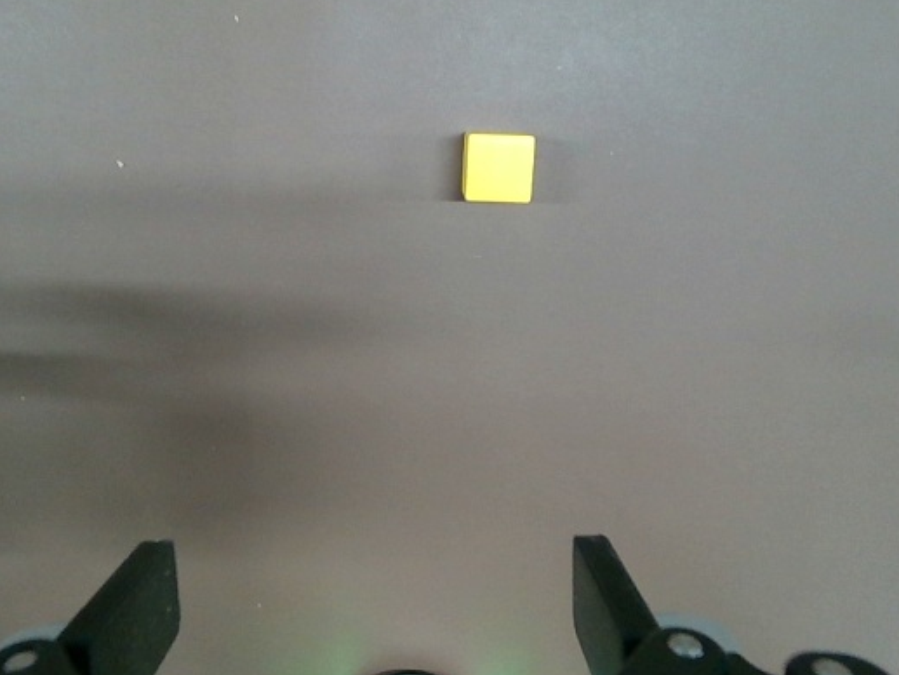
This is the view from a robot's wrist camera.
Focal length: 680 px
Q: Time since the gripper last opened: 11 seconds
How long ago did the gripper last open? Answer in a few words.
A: 11 seconds ago
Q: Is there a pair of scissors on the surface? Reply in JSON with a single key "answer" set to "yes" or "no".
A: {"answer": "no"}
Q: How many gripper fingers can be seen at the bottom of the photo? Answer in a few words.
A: Two fingers
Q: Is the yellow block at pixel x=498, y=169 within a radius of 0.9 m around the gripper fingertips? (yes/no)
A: Yes.
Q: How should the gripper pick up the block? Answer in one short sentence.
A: Center the open fingers over the block and close them gently on two opposite sides.
